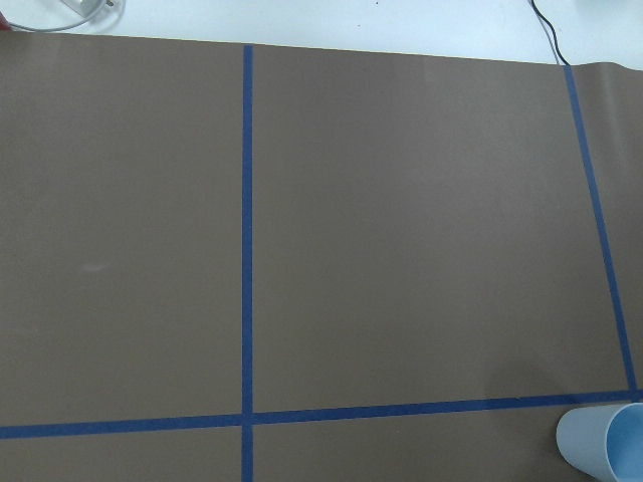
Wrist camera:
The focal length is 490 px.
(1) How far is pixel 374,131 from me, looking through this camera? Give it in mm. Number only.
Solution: 545
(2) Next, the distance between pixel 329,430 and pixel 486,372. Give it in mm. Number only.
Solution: 164
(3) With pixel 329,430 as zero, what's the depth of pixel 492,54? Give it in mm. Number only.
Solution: 202
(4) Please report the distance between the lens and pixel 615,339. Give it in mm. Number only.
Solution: 522
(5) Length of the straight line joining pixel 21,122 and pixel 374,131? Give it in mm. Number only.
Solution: 353
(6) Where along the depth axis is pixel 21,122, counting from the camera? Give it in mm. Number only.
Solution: 477
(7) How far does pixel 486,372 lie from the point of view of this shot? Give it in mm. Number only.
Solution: 486
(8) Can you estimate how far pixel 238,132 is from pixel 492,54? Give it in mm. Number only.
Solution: 354
